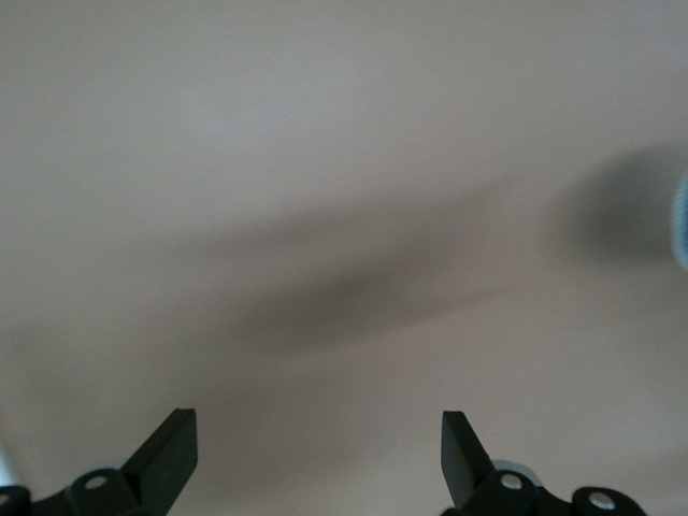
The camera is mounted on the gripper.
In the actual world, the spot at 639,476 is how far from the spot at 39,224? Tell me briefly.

As the crow flies, the spot at 639,476 to the spot at 39,224 is 0.789 m.

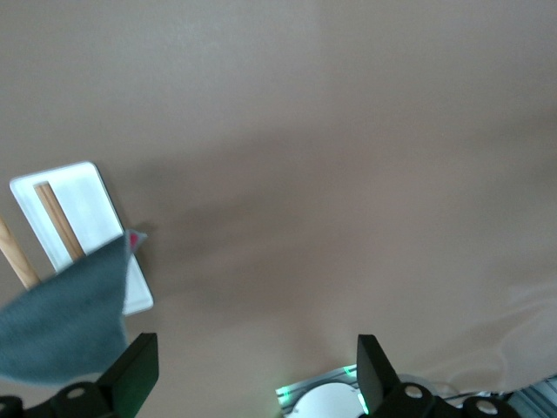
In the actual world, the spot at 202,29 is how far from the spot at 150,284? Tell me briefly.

As the crow flies, the spot at 202,29 to the spot at 150,284 is 0.374 m.

